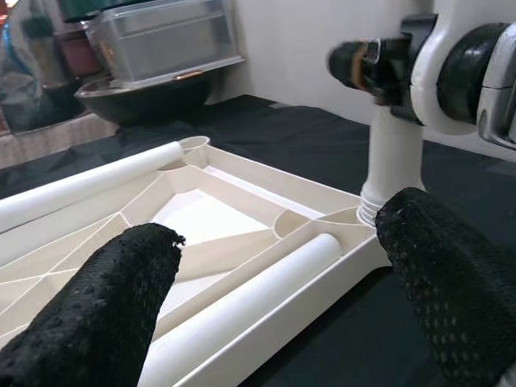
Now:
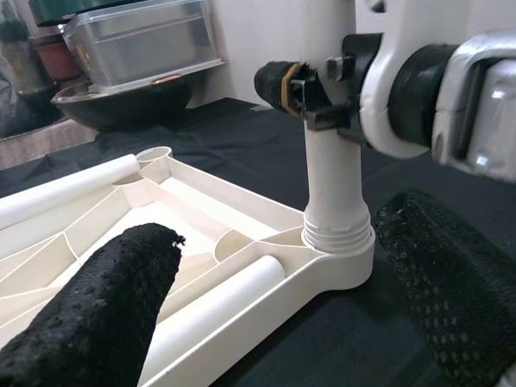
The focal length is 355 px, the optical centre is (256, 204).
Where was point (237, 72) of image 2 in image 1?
[257, 69]
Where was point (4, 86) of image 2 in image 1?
[30, 81]
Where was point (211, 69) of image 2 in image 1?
[231, 66]
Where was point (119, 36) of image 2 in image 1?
[143, 33]
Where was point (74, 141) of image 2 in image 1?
[95, 135]
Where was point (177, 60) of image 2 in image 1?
[198, 56]
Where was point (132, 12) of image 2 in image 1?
[156, 9]
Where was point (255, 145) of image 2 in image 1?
[276, 141]
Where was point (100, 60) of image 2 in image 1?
[124, 55]
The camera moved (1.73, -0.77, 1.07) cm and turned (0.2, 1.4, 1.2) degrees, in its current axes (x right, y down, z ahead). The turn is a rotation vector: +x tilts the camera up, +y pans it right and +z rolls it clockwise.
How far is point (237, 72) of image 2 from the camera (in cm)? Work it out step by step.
In image 1: (257, 69)
Lens distortion: small
Without the rotation = (257, 69) rotated by (-0.2, -1.4, -1.2) degrees = (246, 70)
Parallax in x = 246 - 237 = 9 px, too small to triangulate
Estimated depth: about 76.7 cm
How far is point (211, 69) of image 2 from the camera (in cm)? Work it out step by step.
In image 1: (231, 66)
Lens distortion: small
Without the rotation = (231, 66) rotated by (-0.2, -1.4, -1.2) degrees = (219, 68)
Parallax in x = 219 - 211 = 8 px, too small to triangulate
Estimated depth: about 82.5 cm
